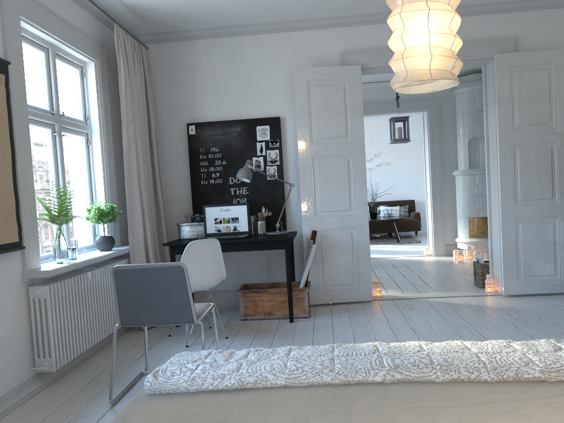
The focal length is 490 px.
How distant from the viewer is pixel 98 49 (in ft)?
13.8

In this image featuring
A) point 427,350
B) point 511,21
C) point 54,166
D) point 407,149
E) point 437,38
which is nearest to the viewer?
point 427,350

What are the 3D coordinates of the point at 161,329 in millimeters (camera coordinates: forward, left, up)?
(4348, 1076, -967)

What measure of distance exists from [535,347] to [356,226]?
331cm

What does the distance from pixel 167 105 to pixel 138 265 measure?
2.80 meters

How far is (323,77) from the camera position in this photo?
4751mm

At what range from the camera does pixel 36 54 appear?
351 cm

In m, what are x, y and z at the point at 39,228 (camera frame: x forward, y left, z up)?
(3.43, 1.70, -0.05)

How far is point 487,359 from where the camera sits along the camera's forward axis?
1442mm

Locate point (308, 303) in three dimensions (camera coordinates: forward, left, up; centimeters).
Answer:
(447, -24, -76)

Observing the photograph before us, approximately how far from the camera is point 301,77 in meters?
4.74

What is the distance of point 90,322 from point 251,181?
2099mm

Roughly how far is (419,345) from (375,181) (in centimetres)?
1045

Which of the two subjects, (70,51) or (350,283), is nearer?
(70,51)

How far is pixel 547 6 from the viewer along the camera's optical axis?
4649mm

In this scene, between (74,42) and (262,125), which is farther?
(262,125)

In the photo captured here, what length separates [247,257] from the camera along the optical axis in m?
5.05

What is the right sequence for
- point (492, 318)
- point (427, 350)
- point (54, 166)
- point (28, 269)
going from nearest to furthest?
point (427, 350)
point (28, 269)
point (54, 166)
point (492, 318)

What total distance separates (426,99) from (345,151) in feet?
11.6

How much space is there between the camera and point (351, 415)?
1.24 meters

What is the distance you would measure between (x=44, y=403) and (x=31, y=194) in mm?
1284

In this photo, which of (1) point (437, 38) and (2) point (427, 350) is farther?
(1) point (437, 38)

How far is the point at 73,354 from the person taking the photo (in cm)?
330
